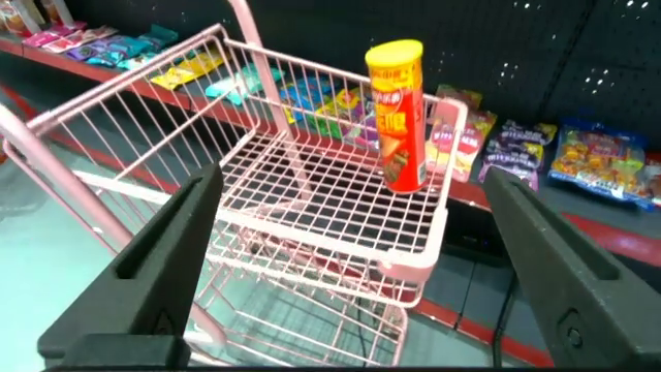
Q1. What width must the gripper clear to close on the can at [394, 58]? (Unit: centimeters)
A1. Roughly 6.0 cm.

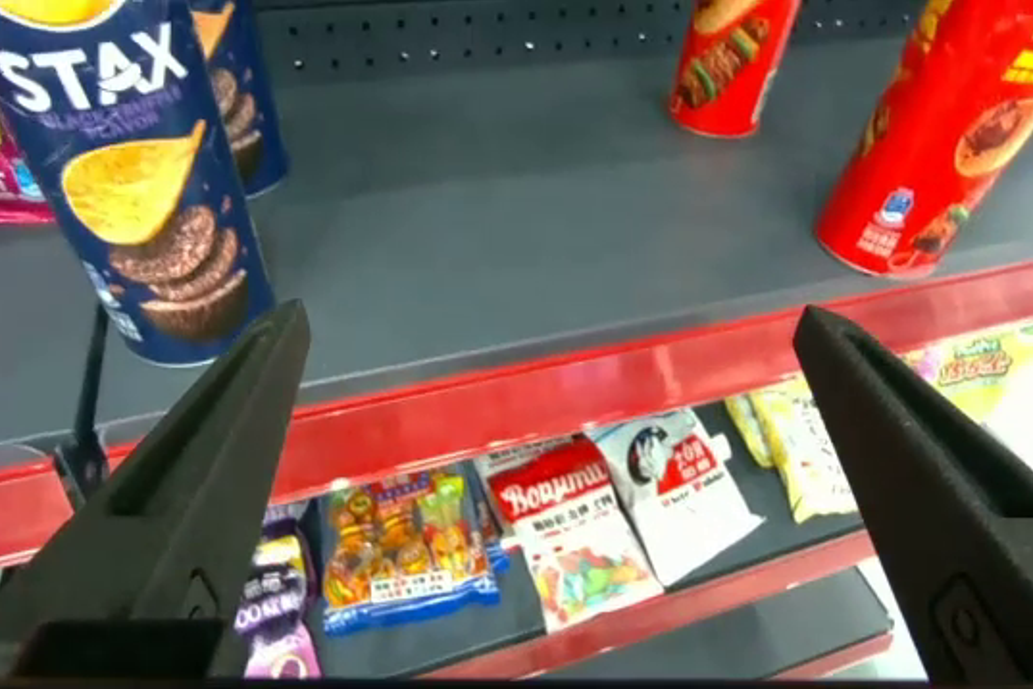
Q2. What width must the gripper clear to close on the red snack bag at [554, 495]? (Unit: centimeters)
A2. Roughly 10.8 cm.

